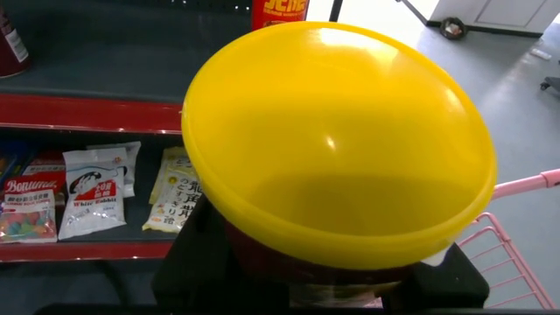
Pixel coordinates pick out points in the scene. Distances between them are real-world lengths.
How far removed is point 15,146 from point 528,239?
2.16 meters

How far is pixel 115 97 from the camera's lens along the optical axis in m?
0.35

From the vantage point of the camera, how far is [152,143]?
2.752ft

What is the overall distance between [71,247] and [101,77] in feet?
1.57

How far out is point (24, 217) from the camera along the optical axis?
0.65m

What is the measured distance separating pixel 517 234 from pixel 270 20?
5.890 feet

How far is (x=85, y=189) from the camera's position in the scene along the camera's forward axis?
2.259 feet

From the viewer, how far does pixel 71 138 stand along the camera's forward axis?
782 millimetres

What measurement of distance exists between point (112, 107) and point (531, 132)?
2837 millimetres

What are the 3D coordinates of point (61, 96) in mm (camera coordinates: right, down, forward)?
(-261, -76, 344)

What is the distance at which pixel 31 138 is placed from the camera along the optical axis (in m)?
0.77

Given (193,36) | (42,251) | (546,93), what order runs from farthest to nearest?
(546,93) > (42,251) > (193,36)

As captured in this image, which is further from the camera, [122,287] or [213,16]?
[122,287]

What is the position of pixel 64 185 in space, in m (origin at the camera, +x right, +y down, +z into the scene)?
(-0.517, 0.064, 0.690)

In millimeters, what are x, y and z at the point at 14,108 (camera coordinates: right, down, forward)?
(-314, -60, 340)

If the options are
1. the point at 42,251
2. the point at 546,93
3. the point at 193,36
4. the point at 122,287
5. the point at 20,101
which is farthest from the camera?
the point at 546,93

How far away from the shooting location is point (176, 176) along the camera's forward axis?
760 millimetres

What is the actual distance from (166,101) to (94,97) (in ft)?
0.28

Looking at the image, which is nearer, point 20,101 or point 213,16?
point 20,101

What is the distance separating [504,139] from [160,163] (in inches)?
93.91

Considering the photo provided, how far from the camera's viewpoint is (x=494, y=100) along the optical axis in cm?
238.4

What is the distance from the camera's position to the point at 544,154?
6.753ft
